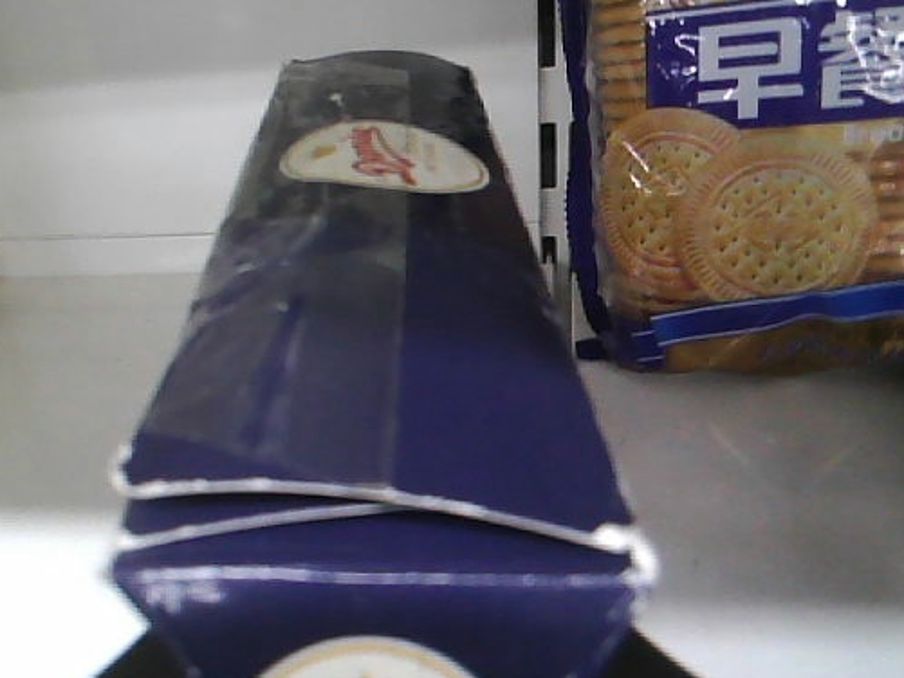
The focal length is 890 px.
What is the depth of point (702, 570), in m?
0.215
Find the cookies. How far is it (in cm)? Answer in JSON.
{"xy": [378, 388], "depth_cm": 7.5}
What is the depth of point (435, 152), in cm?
12.7
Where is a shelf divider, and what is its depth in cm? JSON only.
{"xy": [549, 155], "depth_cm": 36.3}
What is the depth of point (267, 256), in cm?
9.7
